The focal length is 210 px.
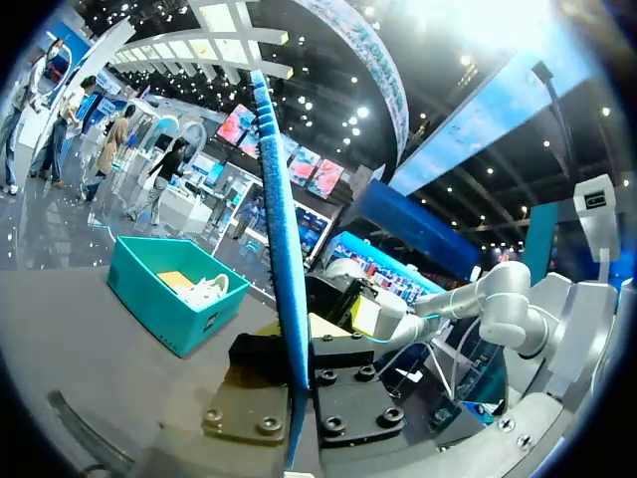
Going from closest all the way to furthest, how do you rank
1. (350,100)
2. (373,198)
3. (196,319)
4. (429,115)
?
(196,319)
(373,198)
(429,115)
(350,100)

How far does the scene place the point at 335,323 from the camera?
0.265 meters

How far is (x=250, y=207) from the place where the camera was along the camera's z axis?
6.808 metres

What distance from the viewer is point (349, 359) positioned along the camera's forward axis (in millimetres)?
65

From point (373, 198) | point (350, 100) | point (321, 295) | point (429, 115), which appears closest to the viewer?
point (321, 295)

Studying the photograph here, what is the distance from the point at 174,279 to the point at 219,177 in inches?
272.37

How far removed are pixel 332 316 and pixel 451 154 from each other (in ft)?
18.151

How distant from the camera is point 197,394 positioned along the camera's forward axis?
27.6cm

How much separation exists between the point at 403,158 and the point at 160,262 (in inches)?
256.59

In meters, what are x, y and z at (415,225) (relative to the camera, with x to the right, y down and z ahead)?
(1.269, -0.158, 2.365)

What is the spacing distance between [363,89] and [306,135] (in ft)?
10.322

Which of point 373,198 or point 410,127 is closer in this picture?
point 373,198

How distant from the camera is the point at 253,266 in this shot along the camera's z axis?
5160mm

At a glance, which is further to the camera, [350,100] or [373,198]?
[350,100]

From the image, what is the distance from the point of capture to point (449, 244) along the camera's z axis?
235.8 centimetres

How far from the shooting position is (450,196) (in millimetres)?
5760

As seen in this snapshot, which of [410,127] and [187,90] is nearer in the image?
[410,127]

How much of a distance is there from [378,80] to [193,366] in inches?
183.25

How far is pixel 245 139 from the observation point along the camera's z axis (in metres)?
6.608

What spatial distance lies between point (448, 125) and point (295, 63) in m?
4.296

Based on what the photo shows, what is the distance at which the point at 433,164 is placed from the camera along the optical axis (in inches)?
186.49

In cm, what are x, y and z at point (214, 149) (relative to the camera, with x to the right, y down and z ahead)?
(-350.3, -318.1, 652.3)

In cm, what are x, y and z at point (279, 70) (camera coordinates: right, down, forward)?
(-89.2, -457.1, 433.0)
